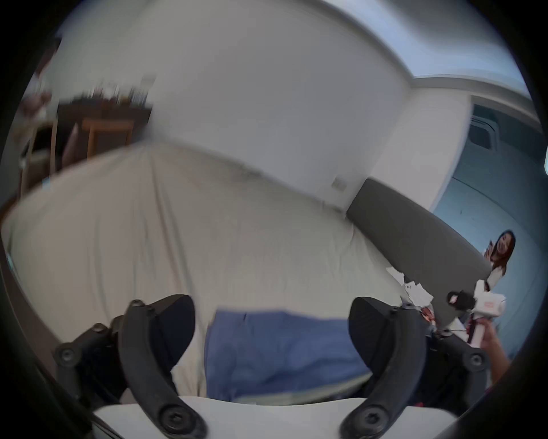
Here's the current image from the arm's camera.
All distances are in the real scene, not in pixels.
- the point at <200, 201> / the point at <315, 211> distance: 937 millimeters
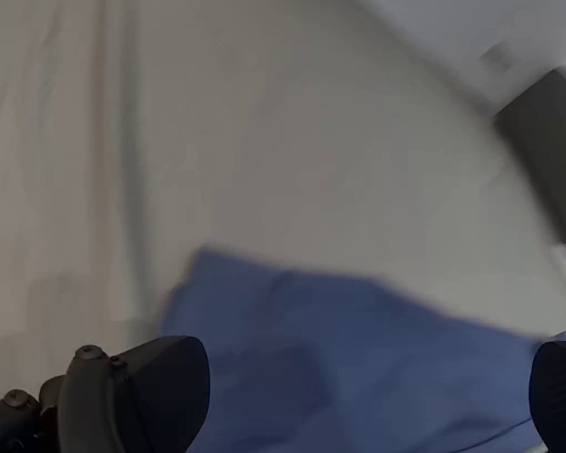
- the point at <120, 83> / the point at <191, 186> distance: 115 millimeters
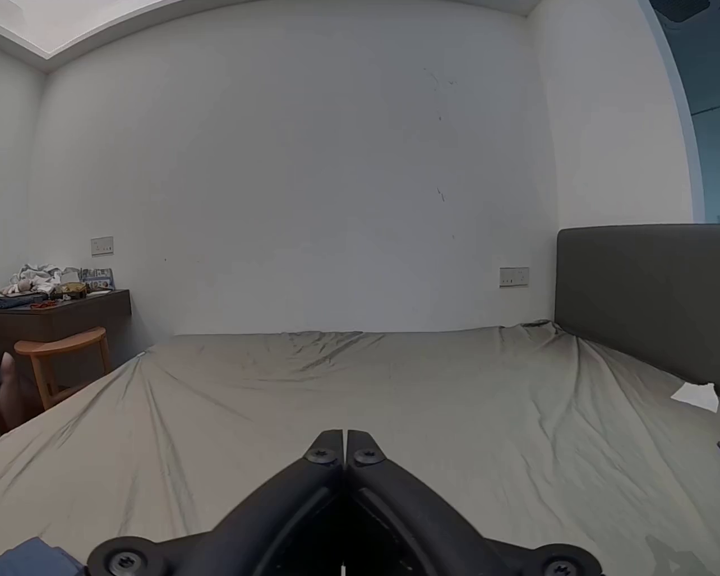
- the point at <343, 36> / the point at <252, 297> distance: 1415 millimeters
